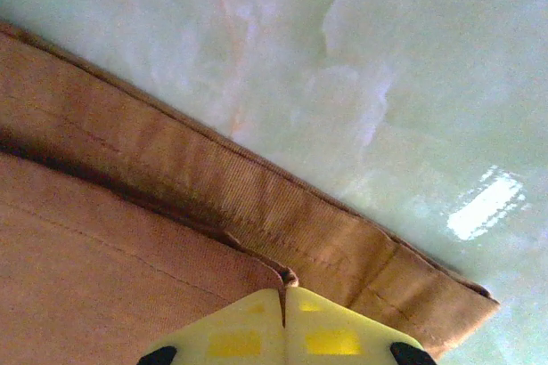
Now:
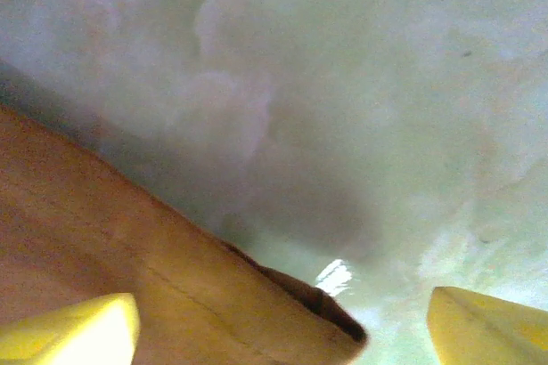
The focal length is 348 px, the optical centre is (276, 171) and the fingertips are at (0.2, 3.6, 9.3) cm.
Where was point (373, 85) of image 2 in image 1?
[487, 66]
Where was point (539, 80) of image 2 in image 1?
out of view
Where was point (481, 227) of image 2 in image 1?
out of view
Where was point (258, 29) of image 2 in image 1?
[379, 25]
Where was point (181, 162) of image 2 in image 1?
[306, 151]
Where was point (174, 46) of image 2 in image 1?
[303, 47]
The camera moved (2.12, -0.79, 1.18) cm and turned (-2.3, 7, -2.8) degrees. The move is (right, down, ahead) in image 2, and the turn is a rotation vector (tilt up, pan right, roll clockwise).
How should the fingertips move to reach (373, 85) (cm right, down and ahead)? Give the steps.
Match in image 1: (487, 66)
Lens distortion: small
Corrected for the turn = (487, 66) rotated by (2.3, -7, 2.8) degrees = (440, 67)
Parallax in x = 440 - 373 = 67 px
Pixels from centre = 440 - 276 = 164 px
Depth = (focal length · move right - pixels from centre · move ahead) / parallax = (348 · 2.12 - 164 · 1.18) / 67 = (737.76 - 193.52) / 67 = 544.24 / 67 = 8.1 cm
Right of the camera = (x - centre x) · depth / focal length = (373 - 276) · 8.1 / 348 = 2.3 cm
Down from the camera = (y - centre y) · depth / focal length = (85 - 171) · 8.1 / 348 = -2.0 cm
From the fingertips = (right, down, depth) - fingertips = (2.3, -2.0, 8.1) - (0.2, 3.6, 9.3) = (2.1, -5.6, -1.2) cm
Would closing now pinch that exact spot? no
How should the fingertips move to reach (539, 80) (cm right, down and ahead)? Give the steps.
Match in image 1: out of view, so can't triangulate
Depth by eye ≈ 7.8 cm
Right of the camera = (x - centre x) · depth / focal length = (539 - 276) · 7.8 / 348 = 5.9 cm
Down from the camera = (y - centre y) · depth / focal length = (80 - 171) · 7.8 / 348 = -2.0 cm
From the fingertips = (right, down, depth) - fingertips = (5.9, -2.0, 7.8) - (0.2, 3.6, 9.3) = (5.7, -5.6, -1.5) cm
Would closing now pinch that exact spot? no
